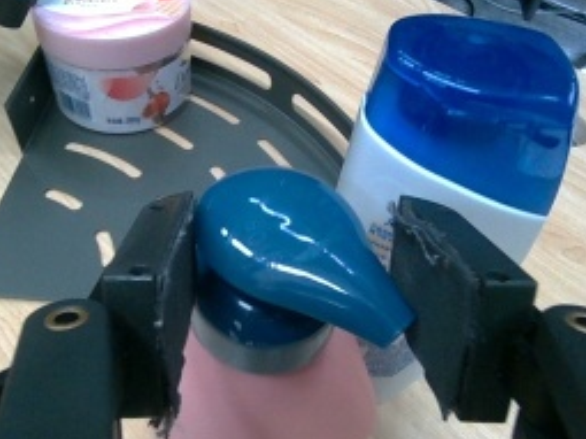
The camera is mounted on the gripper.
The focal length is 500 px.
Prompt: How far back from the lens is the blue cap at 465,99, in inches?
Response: 4.2 inches.

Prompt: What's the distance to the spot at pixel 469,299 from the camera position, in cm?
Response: 7.4 centimeters.

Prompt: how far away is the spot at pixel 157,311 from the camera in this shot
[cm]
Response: 6.9 centimeters.

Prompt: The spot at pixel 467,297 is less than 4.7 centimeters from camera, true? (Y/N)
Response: N.

